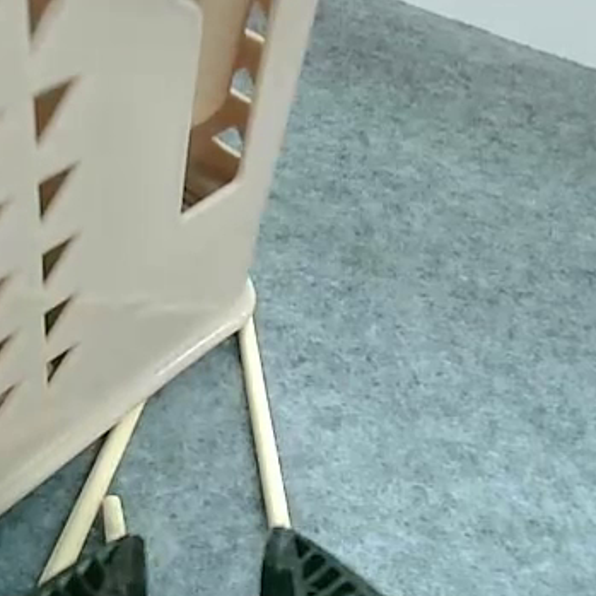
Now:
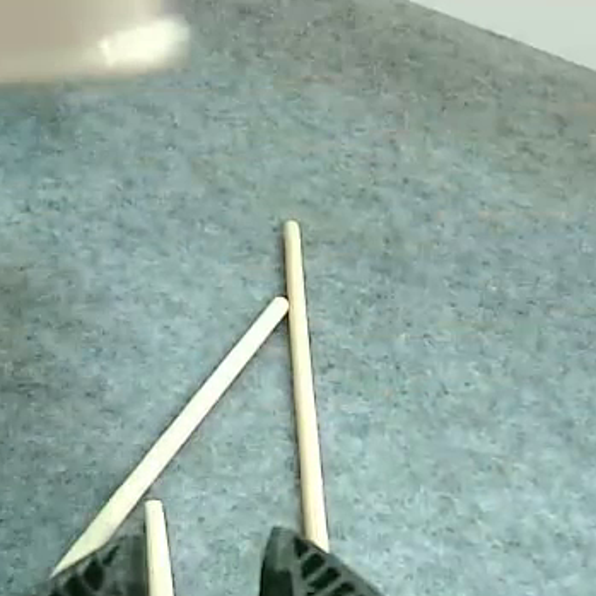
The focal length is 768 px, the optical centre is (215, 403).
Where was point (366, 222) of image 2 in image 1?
[335, 215]
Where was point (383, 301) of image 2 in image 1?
[354, 293]
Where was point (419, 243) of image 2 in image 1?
[389, 234]
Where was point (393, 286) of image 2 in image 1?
[364, 278]
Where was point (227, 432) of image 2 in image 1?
[199, 429]
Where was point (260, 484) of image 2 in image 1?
[232, 479]
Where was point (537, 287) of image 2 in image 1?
[507, 276]
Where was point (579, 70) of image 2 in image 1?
[547, 59]
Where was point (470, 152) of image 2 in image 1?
[439, 143]
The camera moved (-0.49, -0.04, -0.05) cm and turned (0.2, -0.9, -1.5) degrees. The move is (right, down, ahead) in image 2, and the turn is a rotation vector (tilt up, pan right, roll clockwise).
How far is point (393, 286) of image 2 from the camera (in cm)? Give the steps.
In image 1: (364, 278)
Lens distortion: small
Without the rotation = (364, 278) rotated by (-0.2, 0.9, 1.5) degrees = (380, 284)
Parallax in x = 380 − 393 = -13 px
Pixels from centre = 380 − 215 = 165 px
Depth = (focal length × move right − pixels from centre × move ahead) / parallax = (768 × (-0.49) − 165 × (-0.05)) / (-13) = (-376.32 − (-8.25)) / (-13) = -368.07 / (-13) = 28.3 cm
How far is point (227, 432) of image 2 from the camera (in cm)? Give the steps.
In image 1: (199, 429)
Lens distortion: small
Without the rotation = (199, 429) rotated by (-0.2, 0.9, 1.5) degrees = (210, 431)
Parallax in x = 210 − 227 = -17 px
Pixels from centre = 210 − 215 = -5 px
Depth = (focal length × move right − pixels from centre × move ahead) / parallax = (768 × (-0.49) − (-5) × (-0.05)) / (-17) = (-376.32 − 0.25) / (-17) = -376.57 / (-17) = 22.2 cm
